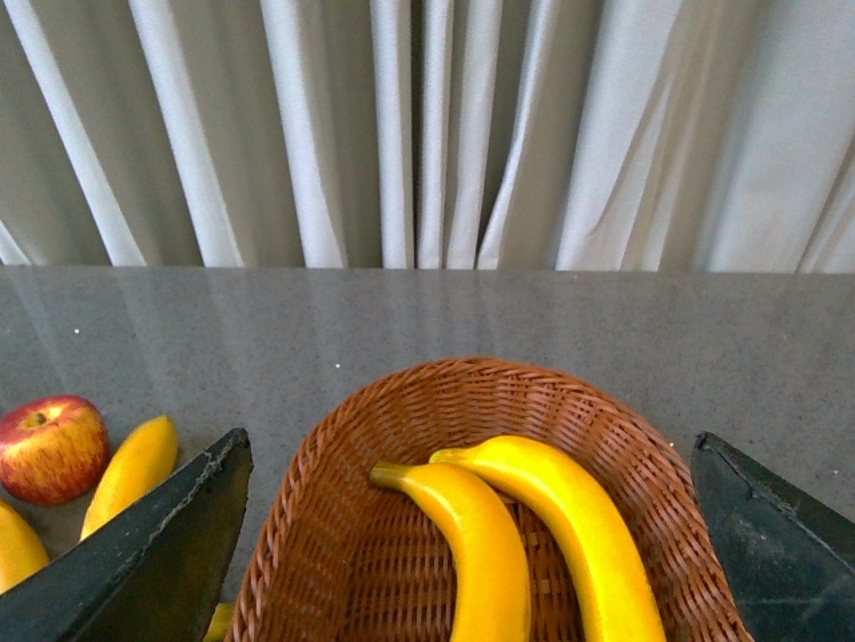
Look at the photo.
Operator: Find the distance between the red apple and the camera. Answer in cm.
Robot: 36
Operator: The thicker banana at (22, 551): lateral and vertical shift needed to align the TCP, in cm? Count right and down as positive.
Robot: (-24, 20)
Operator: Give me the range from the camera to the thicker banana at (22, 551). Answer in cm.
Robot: 31
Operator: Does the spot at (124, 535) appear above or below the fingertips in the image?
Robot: below
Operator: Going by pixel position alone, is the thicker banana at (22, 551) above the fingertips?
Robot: no
